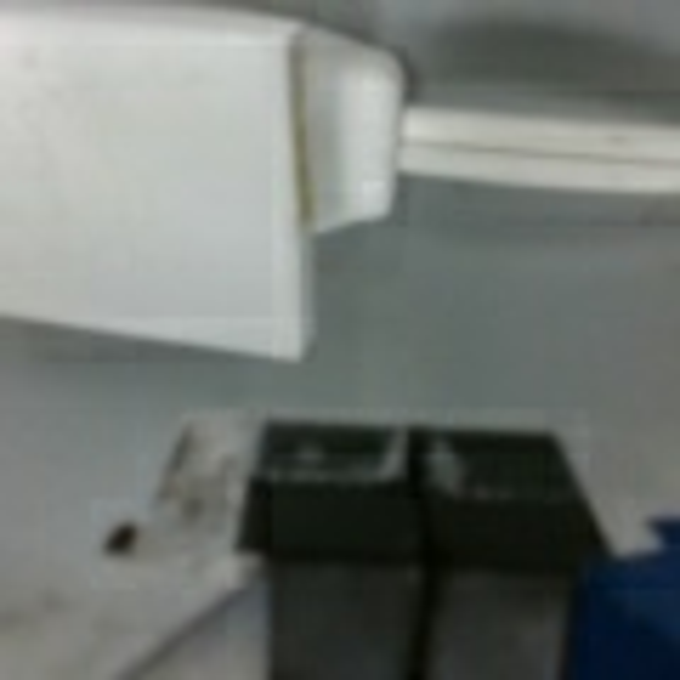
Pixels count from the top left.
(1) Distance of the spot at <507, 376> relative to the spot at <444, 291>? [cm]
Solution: 1.6
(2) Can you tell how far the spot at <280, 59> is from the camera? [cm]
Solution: 7.3
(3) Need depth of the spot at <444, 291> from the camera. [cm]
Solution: 11.3
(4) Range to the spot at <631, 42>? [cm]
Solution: 9.4
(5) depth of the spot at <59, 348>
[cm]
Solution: 11.9
